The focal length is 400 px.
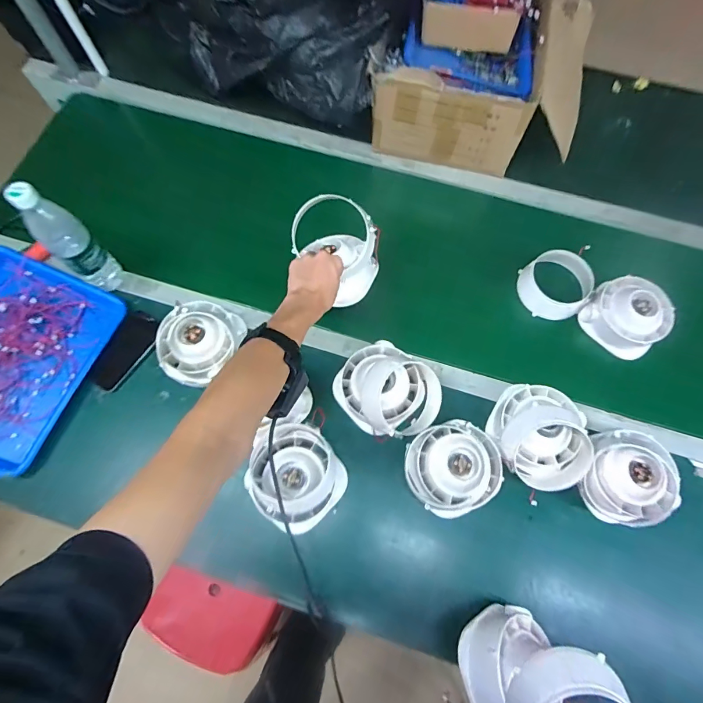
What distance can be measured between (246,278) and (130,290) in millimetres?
259

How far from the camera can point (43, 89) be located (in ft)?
3.251

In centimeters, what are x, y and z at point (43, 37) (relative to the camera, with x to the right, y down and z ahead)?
(-64.3, -65.5, 88.1)

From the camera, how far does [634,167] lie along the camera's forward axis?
35.53 inches

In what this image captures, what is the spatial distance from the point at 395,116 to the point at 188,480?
741 mm

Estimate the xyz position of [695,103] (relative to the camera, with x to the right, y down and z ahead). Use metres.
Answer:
(0.783, -0.560, 0.912)

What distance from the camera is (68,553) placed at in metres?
0.223

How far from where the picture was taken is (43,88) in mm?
991

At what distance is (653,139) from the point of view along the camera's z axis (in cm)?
90.4

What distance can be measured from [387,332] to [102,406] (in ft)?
1.731

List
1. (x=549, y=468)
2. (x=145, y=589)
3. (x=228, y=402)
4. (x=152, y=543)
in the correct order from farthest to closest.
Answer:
(x=549, y=468) → (x=228, y=402) → (x=152, y=543) → (x=145, y=589)

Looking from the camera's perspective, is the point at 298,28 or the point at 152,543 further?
the point at 298,28

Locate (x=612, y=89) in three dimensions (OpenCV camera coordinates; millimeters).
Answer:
(605, -601, 933)

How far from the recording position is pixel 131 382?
0.714m

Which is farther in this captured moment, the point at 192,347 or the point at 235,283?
the point at 235,283

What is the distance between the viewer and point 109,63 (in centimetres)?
103.7

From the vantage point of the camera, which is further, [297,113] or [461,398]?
[297,113]

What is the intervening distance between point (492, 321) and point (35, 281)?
0.863 metres

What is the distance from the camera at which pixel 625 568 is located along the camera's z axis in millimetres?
597

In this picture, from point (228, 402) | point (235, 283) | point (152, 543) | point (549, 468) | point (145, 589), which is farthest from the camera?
point (235, 283)

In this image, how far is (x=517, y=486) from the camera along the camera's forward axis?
635mm

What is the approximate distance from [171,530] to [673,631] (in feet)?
2.378

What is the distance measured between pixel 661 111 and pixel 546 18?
36.6 centimetres
